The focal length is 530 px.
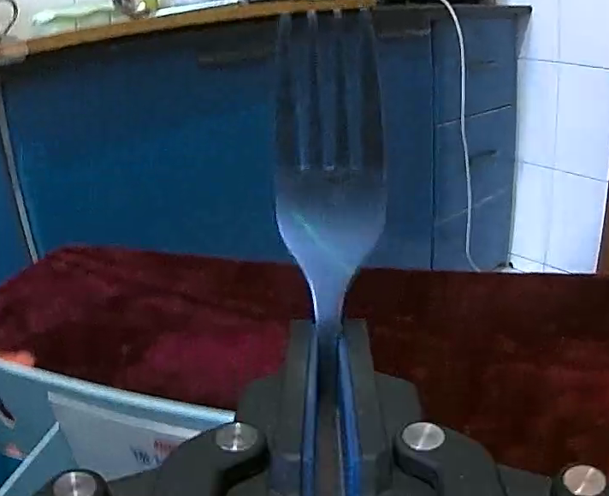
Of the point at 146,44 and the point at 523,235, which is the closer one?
the point at 146,44

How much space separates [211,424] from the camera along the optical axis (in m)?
0.137

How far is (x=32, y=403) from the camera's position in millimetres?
160

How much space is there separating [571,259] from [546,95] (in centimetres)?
47.7

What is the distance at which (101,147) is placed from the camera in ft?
2.198

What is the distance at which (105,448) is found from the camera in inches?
6.01

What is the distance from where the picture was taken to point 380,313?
355mm

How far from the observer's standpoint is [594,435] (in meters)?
0.228

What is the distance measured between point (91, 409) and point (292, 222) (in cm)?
9.2

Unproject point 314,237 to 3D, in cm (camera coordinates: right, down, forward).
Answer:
(0.2, -0.2, 11.5)

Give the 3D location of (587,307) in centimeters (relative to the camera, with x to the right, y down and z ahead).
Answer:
(19.7, 4.6, 33.0)

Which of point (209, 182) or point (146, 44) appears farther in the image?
point (209, 182)

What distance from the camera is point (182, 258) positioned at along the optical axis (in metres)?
0.450

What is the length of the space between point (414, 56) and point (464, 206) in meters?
0.442

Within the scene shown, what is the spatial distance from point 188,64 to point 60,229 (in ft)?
0.971

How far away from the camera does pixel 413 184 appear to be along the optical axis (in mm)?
1127

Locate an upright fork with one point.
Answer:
[330,155]

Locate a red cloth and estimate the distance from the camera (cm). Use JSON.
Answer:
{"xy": [534, 361], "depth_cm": 29.1}

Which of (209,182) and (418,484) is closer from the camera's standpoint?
(418,484)
